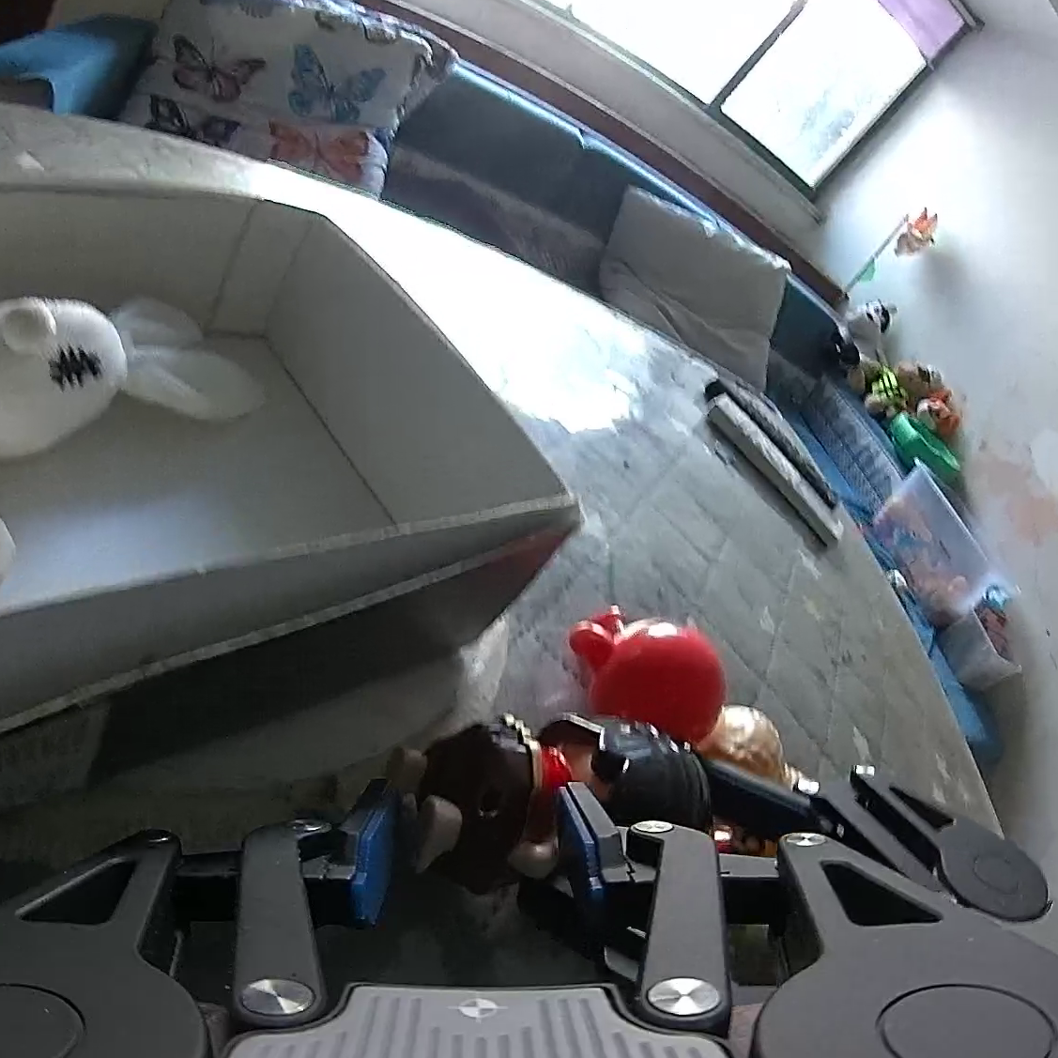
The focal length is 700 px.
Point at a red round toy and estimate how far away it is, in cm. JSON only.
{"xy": [661, 674], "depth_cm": 22.9}
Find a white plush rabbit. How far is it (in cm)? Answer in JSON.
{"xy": [4, 382], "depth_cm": 15.1}
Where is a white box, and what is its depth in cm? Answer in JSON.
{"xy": [384, 492], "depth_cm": 26.2}
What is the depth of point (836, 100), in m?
2.029
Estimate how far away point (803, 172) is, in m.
2.317
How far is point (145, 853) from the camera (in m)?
0.086
